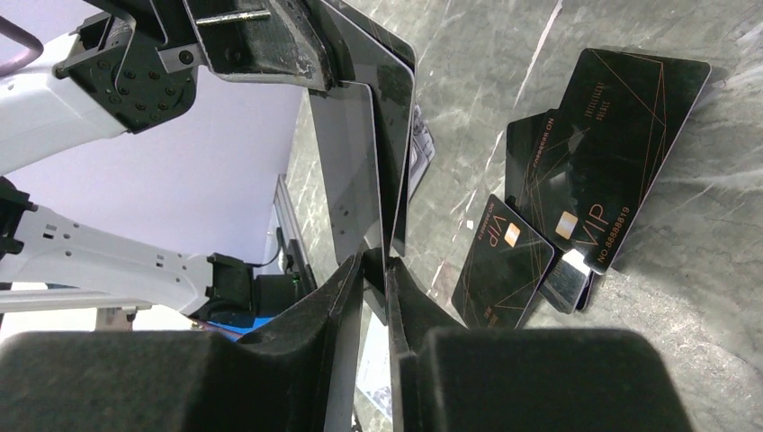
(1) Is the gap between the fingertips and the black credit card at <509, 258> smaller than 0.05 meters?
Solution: no
